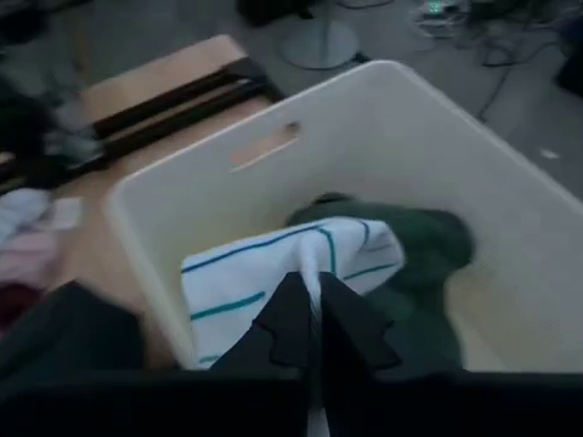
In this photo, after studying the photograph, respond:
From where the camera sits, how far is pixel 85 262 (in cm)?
50.2

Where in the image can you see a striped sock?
(266,282)

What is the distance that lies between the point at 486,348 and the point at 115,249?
18.53 inches

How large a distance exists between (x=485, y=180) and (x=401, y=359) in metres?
0.337

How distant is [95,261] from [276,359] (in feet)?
1.682

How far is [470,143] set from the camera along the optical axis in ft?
1.145

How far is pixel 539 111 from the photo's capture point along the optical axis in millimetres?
1891

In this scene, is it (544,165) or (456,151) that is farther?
(544,165)

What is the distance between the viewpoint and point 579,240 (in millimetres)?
313

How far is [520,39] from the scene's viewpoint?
2168 mm

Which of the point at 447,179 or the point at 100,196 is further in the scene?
the point at 100,196

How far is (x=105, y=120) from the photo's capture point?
61.1cm

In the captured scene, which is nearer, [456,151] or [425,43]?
[456,151]

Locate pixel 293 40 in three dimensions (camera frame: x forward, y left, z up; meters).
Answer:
(2.149, -0.007, 0.969)

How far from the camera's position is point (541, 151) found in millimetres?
1767

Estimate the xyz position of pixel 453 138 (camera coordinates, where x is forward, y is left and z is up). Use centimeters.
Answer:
(36.0, -14.4, 7.1)

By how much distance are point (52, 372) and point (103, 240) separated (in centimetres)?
26.5

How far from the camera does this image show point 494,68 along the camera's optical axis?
204.5 centimetres
